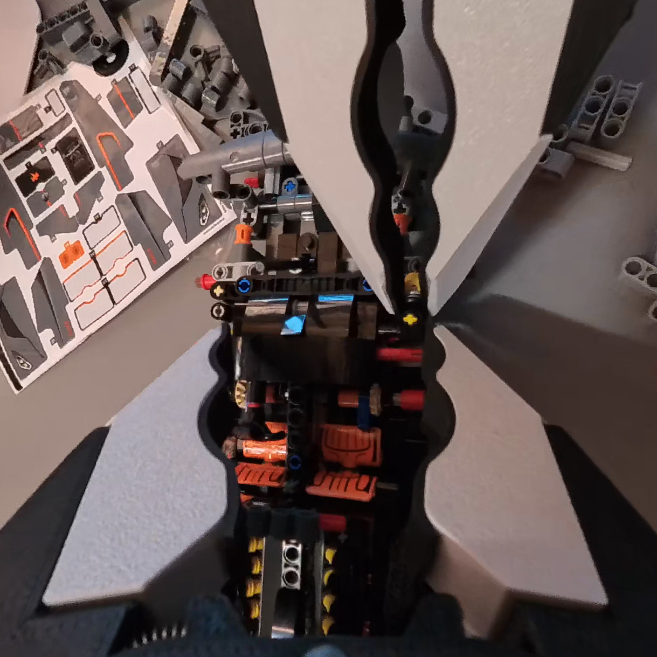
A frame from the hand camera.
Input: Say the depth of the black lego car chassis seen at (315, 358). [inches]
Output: About 5.8 in.
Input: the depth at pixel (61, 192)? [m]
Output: It's roughly 0.250 m from the lens.
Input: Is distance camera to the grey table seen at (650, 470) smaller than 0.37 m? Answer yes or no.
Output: Yes.
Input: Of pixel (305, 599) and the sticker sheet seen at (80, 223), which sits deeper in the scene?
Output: I'd go with the sticker sheet seen at (80, 223).
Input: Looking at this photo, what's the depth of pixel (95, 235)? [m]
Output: Its depth is about 0.238 m.
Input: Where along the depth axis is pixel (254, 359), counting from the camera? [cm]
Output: Estimated at 15.2 cm.
